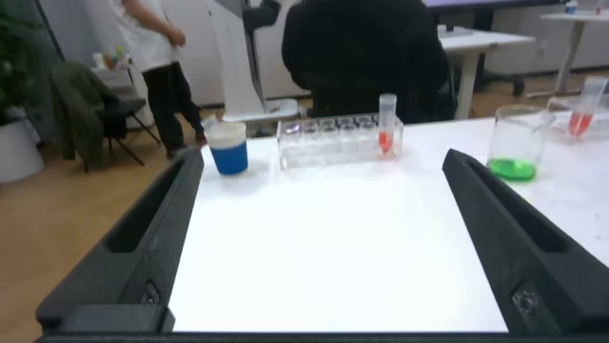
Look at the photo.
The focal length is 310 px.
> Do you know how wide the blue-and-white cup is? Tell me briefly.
That'd be about 2.6 inches.
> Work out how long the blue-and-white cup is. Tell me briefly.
4.2 inches, roughly.
